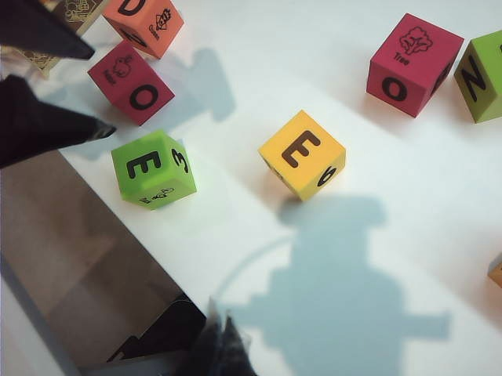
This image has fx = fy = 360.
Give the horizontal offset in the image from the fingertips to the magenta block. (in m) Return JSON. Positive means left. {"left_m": 0.114}
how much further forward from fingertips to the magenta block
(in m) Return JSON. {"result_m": 0.275}
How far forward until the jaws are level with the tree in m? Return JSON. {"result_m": 0.227}
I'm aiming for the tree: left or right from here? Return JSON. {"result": "right"}
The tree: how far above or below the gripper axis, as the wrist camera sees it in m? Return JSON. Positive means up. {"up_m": 0.018}
